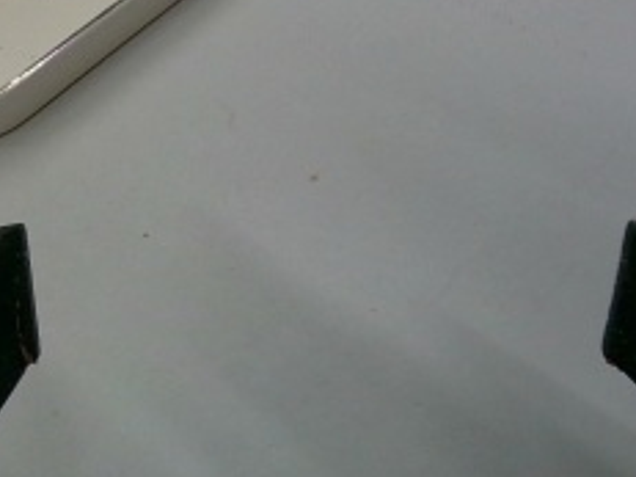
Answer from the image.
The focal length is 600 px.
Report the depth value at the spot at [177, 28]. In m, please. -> Approx. 0.195 metres
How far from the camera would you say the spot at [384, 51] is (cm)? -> Approx. 18.1 centimetres
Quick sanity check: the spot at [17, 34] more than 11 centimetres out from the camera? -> Yep
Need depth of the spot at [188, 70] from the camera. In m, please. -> Approx. 0.185 metres
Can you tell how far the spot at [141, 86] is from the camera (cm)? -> Approx. 18.3 centimetres
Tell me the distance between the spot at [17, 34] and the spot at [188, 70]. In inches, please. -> Approx. 2.7 inches
